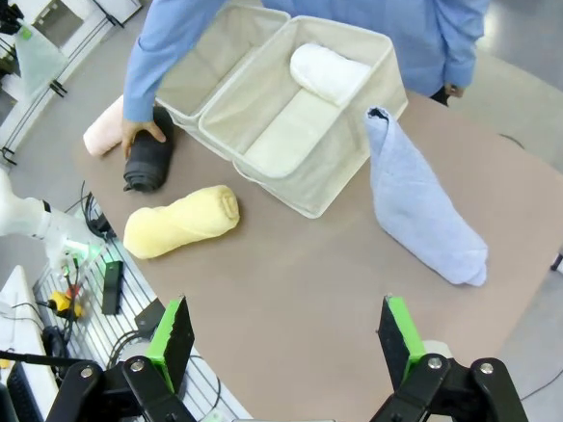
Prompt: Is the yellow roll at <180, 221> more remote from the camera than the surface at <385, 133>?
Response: Yep.

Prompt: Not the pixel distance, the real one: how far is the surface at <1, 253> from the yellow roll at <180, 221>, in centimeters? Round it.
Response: About 350 cm, straight-line.

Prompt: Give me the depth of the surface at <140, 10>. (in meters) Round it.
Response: Estimated at 3.43 m.

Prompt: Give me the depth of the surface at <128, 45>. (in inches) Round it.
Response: Looks like 122 in.

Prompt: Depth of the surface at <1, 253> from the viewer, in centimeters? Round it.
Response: About 276 cm.

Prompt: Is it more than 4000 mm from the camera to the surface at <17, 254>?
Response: Nope.

